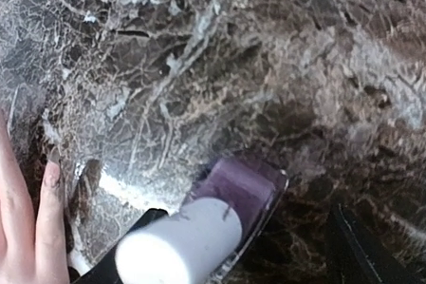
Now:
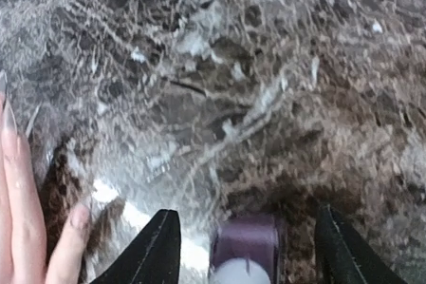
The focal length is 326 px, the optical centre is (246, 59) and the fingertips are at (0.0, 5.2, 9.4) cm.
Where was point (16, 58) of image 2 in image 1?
out of view
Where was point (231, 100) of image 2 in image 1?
[170, 35]
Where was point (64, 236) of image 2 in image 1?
[42, 198]
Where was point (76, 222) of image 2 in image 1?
[48, 180]
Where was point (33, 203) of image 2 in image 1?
[13, 171]
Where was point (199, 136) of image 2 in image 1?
[147, 75]
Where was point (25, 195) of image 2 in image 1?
[4, 163]
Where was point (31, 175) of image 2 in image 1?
[8, 144]
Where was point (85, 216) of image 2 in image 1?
[56, 172]
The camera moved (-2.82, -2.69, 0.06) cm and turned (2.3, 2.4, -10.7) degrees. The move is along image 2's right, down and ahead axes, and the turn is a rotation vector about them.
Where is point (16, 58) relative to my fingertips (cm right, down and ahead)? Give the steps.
Match in image 1: out of view, so can't triangulate
Depth by eye ≈ 15.7 cm
Right of the camera ≈ -13.3 cm
Down from the camera ≈ -0.1 cm
From the fingertips = (right, down, depth) − fingertips = (-13.3, -0.1, 15.7) − (0.0, 5.2, 9.4) = (-13.3, -5.3, 6.3) cm
Between the fingers? no
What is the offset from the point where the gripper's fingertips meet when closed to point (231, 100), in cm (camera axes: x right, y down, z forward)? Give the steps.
Match in image 1: (170, 35)
Lens distortion: small
With the camera's turn undone = (170, 35) rotated by (-2.3, -2.4, 10.7) degrees = (160, 33)
Shift in x = 160 − 231 = -71 px
Pixels from centre = 160 − 246 = -86 px
Depth = (focal length × move right − pixels from centre × move ahead) / shift = (326 × (-2.82) − (-86) × 0.06) / (-71) = (-919.32 − (-5.16)) / (-71) = -914.16 / (-71) = 12.9 cm
Right of the camera = (x − centre x) × depth / focal length = (231 − 246) × 12.9 / 326 = -0.6 cm
Down from the camera = (y − centre y) × depth / focal length = (100 − 59) × 12.9 / 326 = 1.6 cm
From the fingertips = (right, down, depth) − fingertips = (-0.6, 1.6, 12.9) − (0.0, 5.2, 9.4) = (-0.6, -3.6, 3.5) cm
Between the fingers? no
